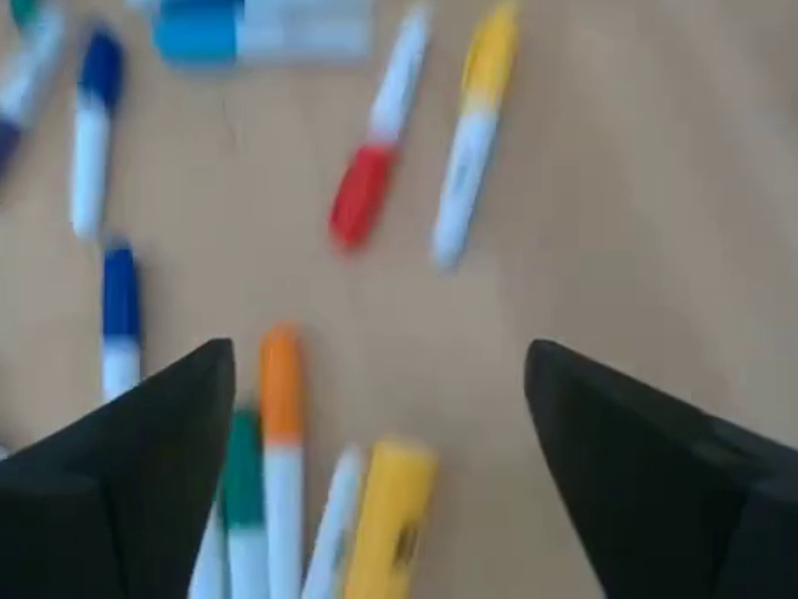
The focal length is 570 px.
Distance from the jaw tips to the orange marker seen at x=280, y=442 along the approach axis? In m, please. 0.050 m
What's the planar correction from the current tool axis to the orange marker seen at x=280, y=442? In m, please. left: 0.024 m, then down: 0.050 m
